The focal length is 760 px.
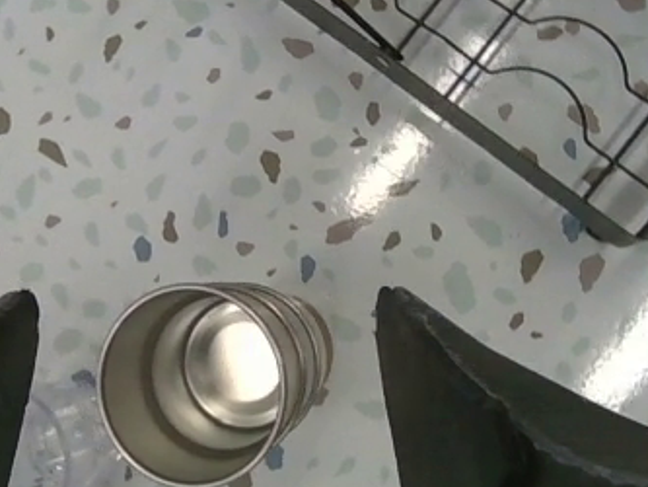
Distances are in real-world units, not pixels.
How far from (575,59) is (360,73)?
12.0 cm

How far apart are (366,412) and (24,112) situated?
28.9 cm

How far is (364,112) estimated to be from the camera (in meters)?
0.449

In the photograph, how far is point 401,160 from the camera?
0.444m

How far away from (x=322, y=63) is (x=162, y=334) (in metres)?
0.200

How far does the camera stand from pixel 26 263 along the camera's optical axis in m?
0.476

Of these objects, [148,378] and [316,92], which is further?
[316,92]

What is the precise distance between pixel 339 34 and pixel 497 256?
151mm

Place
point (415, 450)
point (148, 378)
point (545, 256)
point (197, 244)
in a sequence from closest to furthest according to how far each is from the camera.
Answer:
point (415, 450) < point (148, 378) < point (545, 256) < point (197, 244)

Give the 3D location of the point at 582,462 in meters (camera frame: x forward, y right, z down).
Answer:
(0.072, 0.023, 0.019)

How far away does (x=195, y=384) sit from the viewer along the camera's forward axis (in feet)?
1.230

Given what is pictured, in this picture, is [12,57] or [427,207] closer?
[427,207]

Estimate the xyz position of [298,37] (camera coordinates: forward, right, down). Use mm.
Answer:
(457, -16, -126)

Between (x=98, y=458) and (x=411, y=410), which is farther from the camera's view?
(x=98, y=458)

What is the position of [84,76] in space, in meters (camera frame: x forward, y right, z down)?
(0.477, -0.157, -0.109)

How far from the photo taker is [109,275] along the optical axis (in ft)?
1.532

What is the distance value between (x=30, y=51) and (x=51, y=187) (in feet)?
0.312

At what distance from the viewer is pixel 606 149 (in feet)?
1.403

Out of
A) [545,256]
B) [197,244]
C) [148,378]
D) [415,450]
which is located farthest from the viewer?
[197,244]

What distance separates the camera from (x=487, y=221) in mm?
436

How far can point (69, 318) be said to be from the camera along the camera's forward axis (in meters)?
0.470

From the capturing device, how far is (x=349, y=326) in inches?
17.48

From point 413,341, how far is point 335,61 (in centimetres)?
35.3
